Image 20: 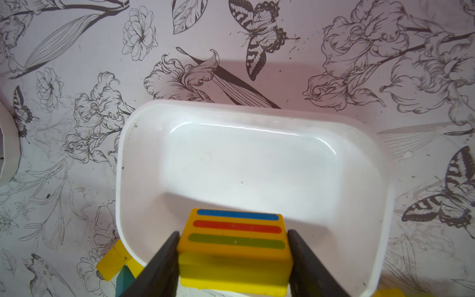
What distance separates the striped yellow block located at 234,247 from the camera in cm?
Approx. 8.5 centimeters.

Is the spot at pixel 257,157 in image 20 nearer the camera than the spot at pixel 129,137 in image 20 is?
No.

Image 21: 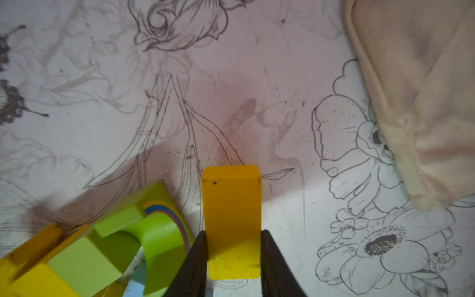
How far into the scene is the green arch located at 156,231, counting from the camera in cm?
Approx. 10.6 centimeters.

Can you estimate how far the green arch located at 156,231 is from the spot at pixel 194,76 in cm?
Approx. 9.3 centimeters.

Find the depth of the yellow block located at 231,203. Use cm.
Approx. 8.7 centimeters.

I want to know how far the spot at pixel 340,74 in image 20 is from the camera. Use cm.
Approx. 18.5 centimeters.

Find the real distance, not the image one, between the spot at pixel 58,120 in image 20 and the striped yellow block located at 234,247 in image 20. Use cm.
Approx. 34.3 centimeters.

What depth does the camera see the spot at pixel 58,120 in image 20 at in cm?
Approx. 26.7 centimeters.

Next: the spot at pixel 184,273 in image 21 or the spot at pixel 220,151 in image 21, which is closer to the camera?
The spot at pixel 184,273 in image 21.

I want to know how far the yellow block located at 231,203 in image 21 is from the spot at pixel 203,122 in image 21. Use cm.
Approx. 4.8 centimeters.

